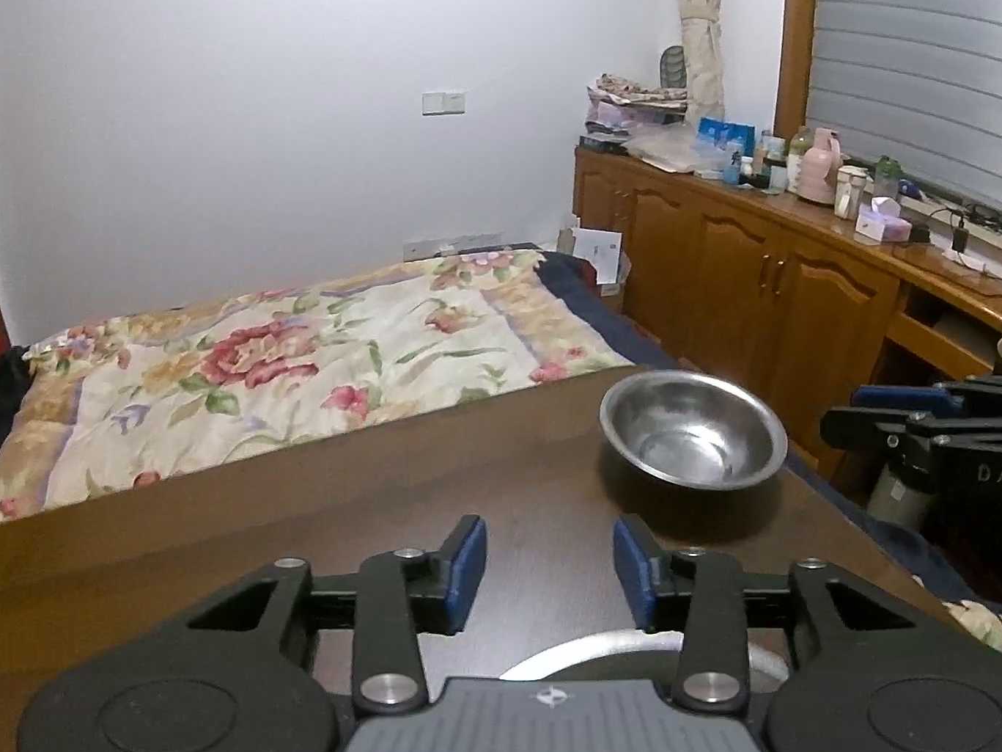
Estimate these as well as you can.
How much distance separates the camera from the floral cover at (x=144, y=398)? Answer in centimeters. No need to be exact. 87 cm.
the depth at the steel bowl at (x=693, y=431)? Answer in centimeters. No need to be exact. It's about 43 cm away.
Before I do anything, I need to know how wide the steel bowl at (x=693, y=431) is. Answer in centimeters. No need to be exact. About 14 cm.
